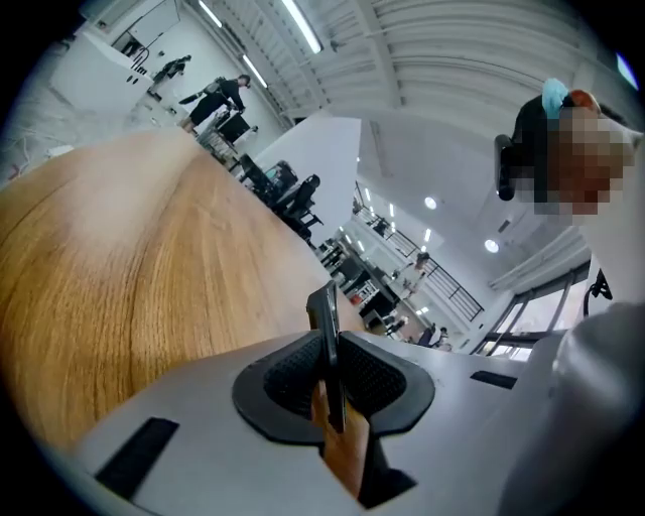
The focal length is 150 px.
### Tell me how far into the scene the spot at column 455, row 226 sits, measured from the camera. Answer in centimeters. Roughly is fine.
Around 498 cm

### Work out how far the spot at column 310, row 134 is from the camera's viewpoint. Answer in centimeters. Roughly is fine.
Around 261 cm

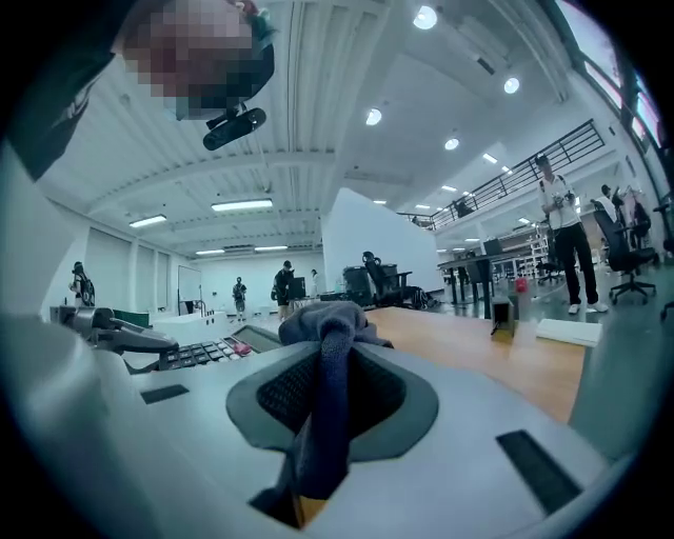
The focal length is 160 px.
### Tell me how far into the scene the spot at column 359, row 230 sits, measured from the camera. Answer in centimeters. Roughly is fine.
Around 390 cm

### Work out how far the spot at column 258, row 211 is from the camera's viewpoint. Answer in centimeters. Roughly is fine.
Around 344 cm

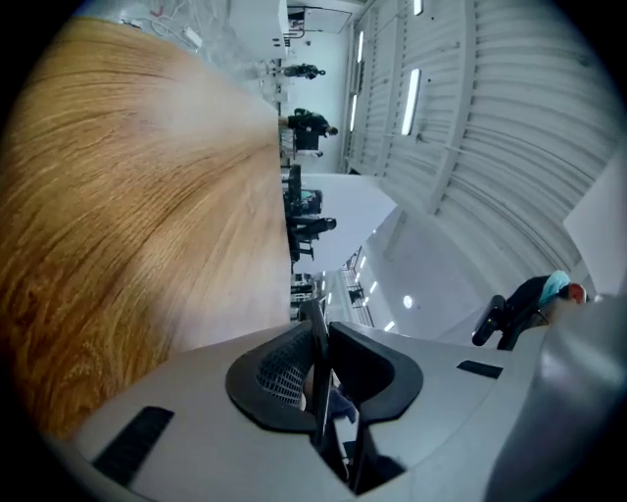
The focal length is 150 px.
### Tell me how far into the scene the spot at column 258, row 306 sits, measured from the camera. Answer in centimeters. Roughly is fine.
Around 30 cm

### Work out how far the spot at column 359, row 240 is from the camera's viewpoint. Answer in centimeters. Roughly is fine.
Around 494 cm

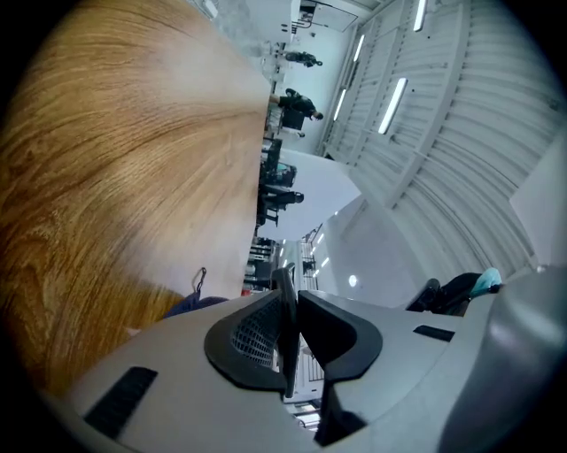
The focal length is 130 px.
### Tell me how far into the scene the spot at column 369, row 266 sits, measured from the camera. Answer in centimeters. Roughly is fine.
Around 512 cm

### Work out how far the spot at column 388, row 272 is from the camera's viewpoint. Answer in centimeters. Roughly is fine.
Around 417 cm

